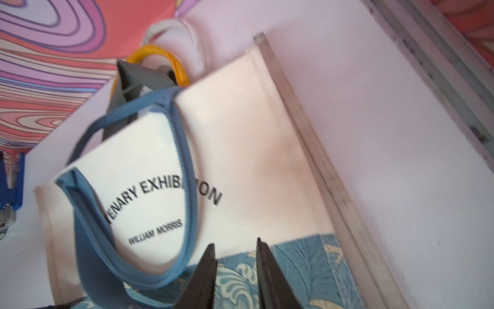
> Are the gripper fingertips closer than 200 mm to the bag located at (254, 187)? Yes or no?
Yes.
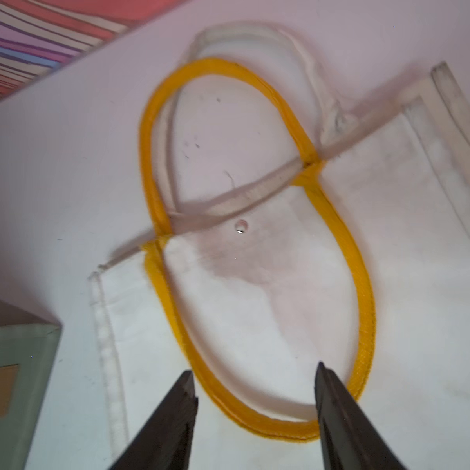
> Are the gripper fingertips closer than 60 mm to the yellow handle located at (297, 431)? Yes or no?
No.
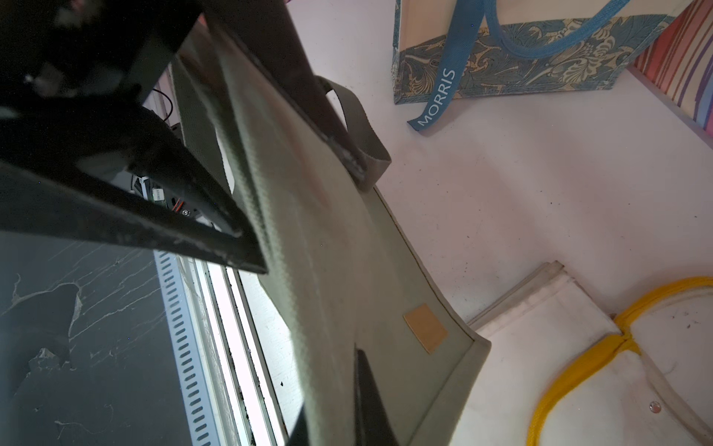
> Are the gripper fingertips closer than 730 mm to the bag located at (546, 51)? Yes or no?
Yes.
